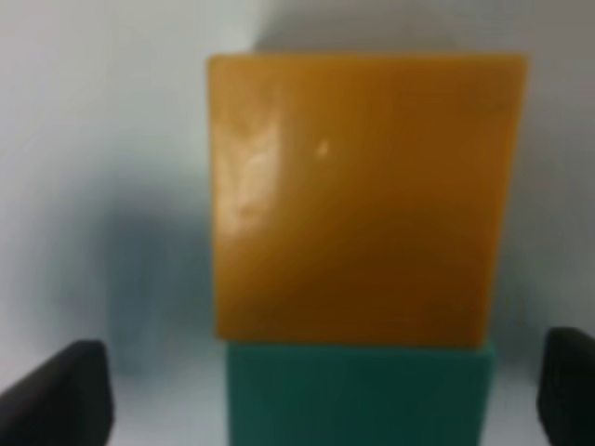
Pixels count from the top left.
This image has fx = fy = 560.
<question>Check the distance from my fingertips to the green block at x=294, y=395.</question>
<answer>about 0.013 meters</answer>
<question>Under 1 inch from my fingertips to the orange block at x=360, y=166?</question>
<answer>no</answer>
